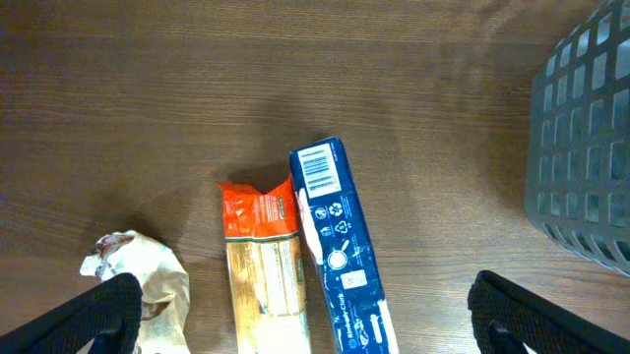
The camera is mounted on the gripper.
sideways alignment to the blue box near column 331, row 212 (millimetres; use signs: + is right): +15
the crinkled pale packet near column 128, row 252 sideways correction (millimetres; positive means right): -191
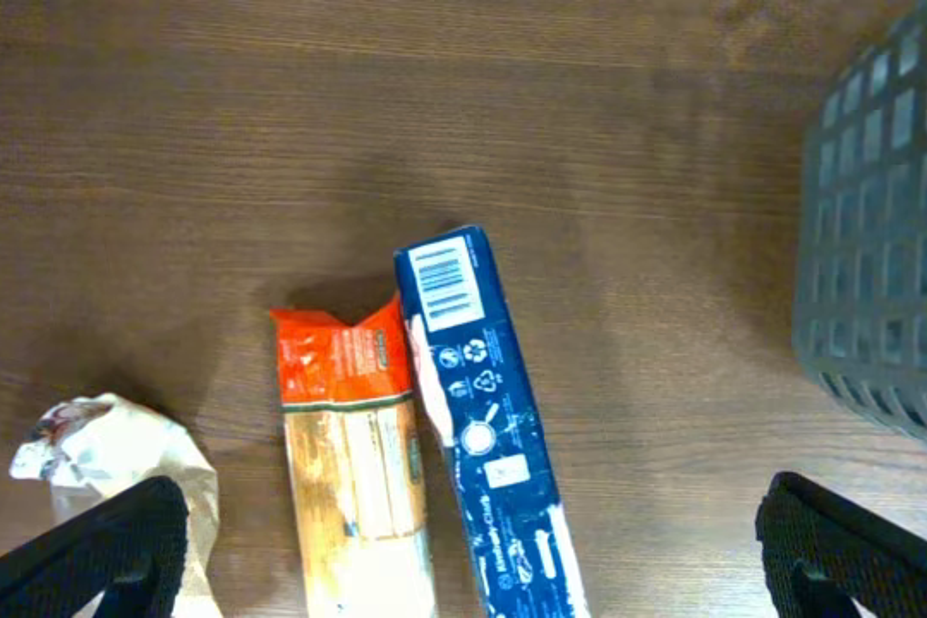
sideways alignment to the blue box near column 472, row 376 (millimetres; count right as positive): -9
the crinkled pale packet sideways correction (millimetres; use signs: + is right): -219
